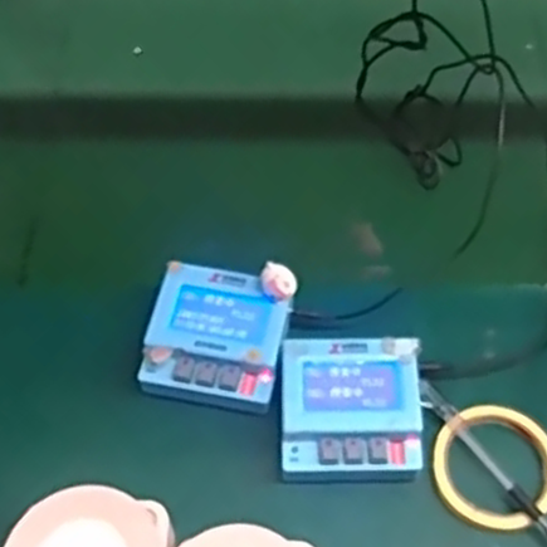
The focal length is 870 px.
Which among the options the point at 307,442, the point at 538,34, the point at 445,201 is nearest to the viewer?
the point at 307,442

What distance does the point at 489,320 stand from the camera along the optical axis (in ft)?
2.345

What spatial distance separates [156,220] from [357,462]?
34.3cm

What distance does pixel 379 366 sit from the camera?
2.120 ft

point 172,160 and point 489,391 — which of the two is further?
point 172,160

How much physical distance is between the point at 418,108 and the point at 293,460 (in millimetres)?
358

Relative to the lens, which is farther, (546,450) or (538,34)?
(538,34)

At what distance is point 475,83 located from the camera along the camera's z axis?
78.4 cm

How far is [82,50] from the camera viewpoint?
913mm

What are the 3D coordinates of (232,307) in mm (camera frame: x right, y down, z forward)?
(-32, 26, 676)

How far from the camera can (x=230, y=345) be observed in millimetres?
654

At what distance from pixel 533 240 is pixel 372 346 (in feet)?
0.638

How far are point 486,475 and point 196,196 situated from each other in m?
0.385

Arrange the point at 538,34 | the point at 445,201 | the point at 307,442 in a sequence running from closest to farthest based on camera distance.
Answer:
the point at 307,442, the point at 445,201, the point at 538,34

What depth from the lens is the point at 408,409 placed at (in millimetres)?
633

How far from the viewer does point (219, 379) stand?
0.659m

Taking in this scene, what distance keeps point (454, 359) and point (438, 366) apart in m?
0.019

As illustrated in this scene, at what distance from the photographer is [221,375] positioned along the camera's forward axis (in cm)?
65.9

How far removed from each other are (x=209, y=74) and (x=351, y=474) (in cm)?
48.7

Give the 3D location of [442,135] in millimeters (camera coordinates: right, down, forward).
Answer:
(156, -128, 798)

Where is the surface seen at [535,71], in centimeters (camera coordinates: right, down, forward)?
(28.1, -21.8, 92.3)

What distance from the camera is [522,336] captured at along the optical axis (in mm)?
706

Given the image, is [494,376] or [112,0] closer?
[494,376]
